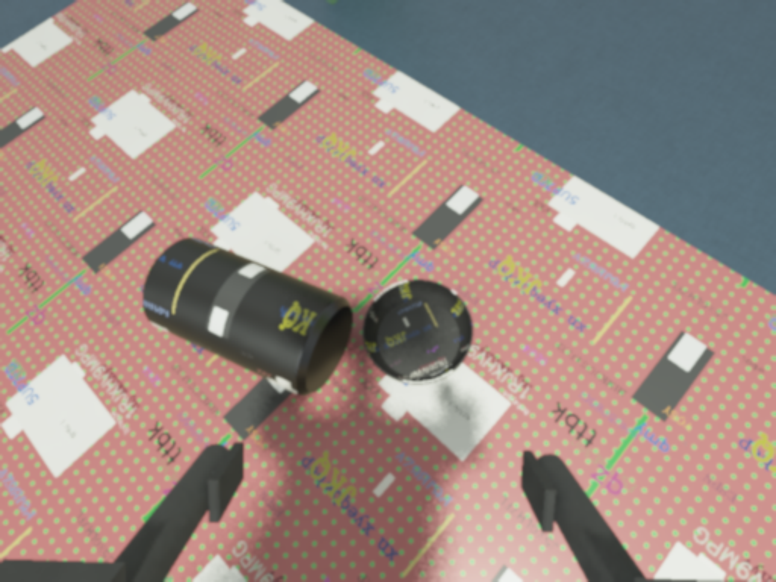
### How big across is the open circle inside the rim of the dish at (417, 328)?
About 0.070 metres.

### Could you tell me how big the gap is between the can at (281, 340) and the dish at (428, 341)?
About 0.007 metres.

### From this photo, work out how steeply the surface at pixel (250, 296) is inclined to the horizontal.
About 5°.

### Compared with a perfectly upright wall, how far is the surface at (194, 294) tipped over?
About 72°.

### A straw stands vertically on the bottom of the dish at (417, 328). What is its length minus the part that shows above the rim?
About 0.016 metres.

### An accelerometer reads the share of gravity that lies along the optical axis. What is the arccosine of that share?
About 26°.

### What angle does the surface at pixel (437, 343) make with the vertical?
About 90°.

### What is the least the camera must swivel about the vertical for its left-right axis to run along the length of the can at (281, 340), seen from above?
About 25°.

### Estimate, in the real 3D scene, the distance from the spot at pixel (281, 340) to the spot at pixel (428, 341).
About 0.102 metres.

